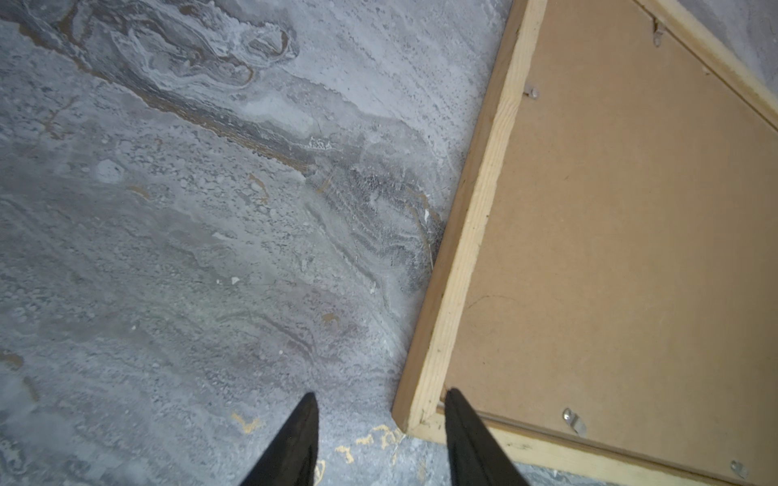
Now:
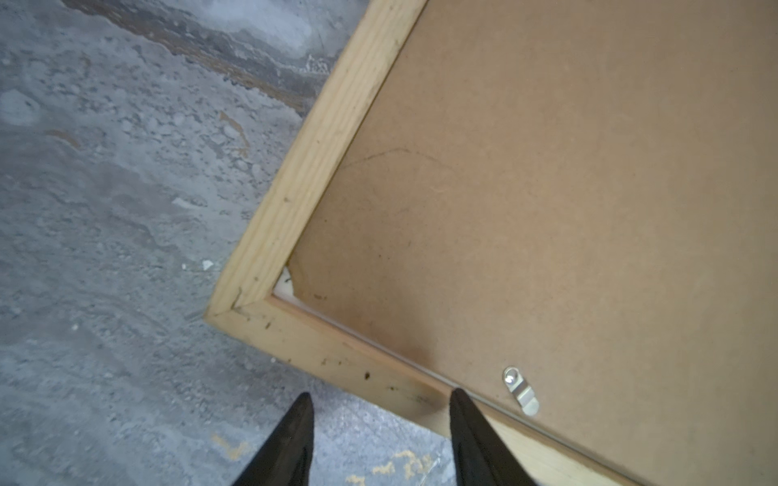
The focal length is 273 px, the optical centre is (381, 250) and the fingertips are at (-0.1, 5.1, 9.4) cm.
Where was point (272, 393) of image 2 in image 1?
[280, 378]
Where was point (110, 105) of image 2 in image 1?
[173, 169]
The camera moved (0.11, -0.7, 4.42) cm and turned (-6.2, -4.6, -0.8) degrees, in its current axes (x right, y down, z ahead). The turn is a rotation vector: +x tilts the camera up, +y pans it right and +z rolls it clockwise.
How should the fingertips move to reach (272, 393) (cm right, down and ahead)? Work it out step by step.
Match in image 1: (280, 378)
Lens distortion: small
Without the rotation = (280, 378) rotated by (6.2, 4.6, 0.8) degrees = (306, 340)
Disparity in y = 340 − 393 = -53 px
Pixels from centre = 340 − 250 = 90 px
Depth = (focal length × move down − pixels from centre × move ahead) ÷ disparity = (273 × (-0.7) − 90 × 4.42) ÷ (-53) = (-191.1 − 397.8) ÷ (-53) = -588.9 ÷ (-53) = 11.1 cm
Right of the camera ≈ -4.4 cm
Down from the camera ≈ 5.4 cm
From the fingertips = (right, down, depth) − fingertips = (-4.4, 5.4, 11.1) − (-0.1, 5.1, 9.4) = (-4.3, 0.3, 1.7) cm
Would closing now pinch that exact spot? maybe
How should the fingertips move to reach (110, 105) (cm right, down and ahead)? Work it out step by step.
Match in image 1: (173, 169)
Lens distortion: small
Without the rotation = (173, 169) rotated by (6.2, 4.6, 0.8) degrees = (200, 139)
Disparity in x = 200 − 110 = 90 px
Pixels from centre = 200 − 381 = -181 px
Depth = (focal length × move right − pixels from centre × move ahead) ÷ disparity = (273 × 0.11 − (-181) × 4.42) ÷ 90 = (30.03 − (-800.02)) ÷ 90 = 830.05 ÷ 90 = 9.2 cm
Right of the camera ≈ -9.2 cm
Down from the camera ≈ -4.6 cm
From the fingertips = (right, down, depth) − fingertips = (-9.2, -4.6, 9.2) − (-0.1, 5.1, 9.4) = (-9.1, -9.7, -0.2) cm
Would closing now pinch that exact spot? no
